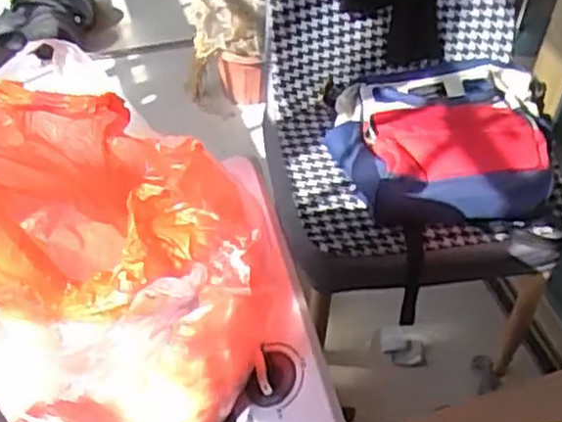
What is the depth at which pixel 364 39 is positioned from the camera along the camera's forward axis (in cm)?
131.4

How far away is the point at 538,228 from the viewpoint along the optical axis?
3.706ft

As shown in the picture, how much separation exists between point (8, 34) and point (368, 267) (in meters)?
1.313

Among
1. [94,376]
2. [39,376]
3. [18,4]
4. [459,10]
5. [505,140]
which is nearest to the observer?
[94,376]

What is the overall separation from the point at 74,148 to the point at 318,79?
2.251 feet

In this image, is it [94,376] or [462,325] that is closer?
[94,376]

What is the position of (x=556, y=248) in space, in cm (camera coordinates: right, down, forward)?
(40.1, 5.4, 111.9)

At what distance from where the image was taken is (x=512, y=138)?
41.99 inches

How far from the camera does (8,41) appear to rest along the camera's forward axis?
1.979m

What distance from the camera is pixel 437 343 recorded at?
152.4 centimetres

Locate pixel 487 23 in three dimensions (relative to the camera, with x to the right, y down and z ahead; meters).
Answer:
(0.350, -0.319, 1.300)

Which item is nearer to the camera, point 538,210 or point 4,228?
point 4,228

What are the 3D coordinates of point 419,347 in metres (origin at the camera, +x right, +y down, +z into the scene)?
(0.276, 0.272, 1.516)

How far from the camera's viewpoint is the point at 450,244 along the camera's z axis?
3.738ft

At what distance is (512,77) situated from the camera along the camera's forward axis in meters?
1.279

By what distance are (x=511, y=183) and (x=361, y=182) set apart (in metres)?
0.223

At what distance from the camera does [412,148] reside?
1.098 m

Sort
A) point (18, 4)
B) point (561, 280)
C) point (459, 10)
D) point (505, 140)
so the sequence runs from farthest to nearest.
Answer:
point (18, 4)
point (561, 280)
point (459, 10)
point (505, 140)

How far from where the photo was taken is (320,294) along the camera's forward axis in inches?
47.34

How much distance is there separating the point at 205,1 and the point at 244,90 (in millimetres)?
261

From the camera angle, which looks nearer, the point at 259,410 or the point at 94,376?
the point at 94,376

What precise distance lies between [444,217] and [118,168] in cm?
56.0

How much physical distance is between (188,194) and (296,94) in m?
0.694
